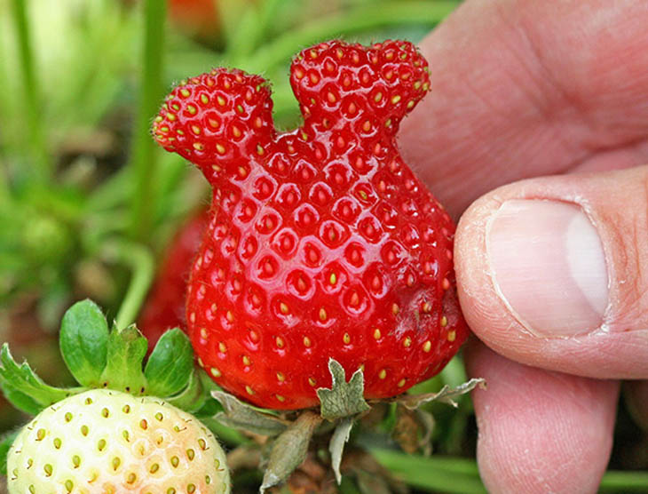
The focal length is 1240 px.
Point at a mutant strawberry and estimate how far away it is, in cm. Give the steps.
Pixel: (315, 230)
Endpoints: (294, 59), (318, 403)
Apparent span = √((318 - 294)² + (403 - 59)²) = 345 px
Actual span ≈ 4.3 cm
Distance from the camera = focal length · actual span / apparent span = 1240 · 4.3 / 345 = 15.5 cm
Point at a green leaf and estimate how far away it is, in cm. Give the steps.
Pixel: (84, 342)
Endpoints: (82, 300), (88, 386)
Apparent span = √((88 - 82)² + (386 - 300)²) = 86 px
Actual span ≈ 1.1 cm
Distance from the camera = focal length · actual span / apparent span = 1240 · 1.1 / 86 = 15.9 cm
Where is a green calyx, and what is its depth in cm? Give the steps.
Pixel: (329, 423)
Endpoints: (215, 418), (481, 383)
Apparent span = √((481 - 215)² + (418 - 383)²) = 268 px
Actual span ≈ 3.4 cm
Distance from the camera = focal length · actual span / apparent span = 1240 · 3.4 / 268 = 15.7 cm
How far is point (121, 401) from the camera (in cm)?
15.1
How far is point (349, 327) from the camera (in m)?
0.15
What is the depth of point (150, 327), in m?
0.21
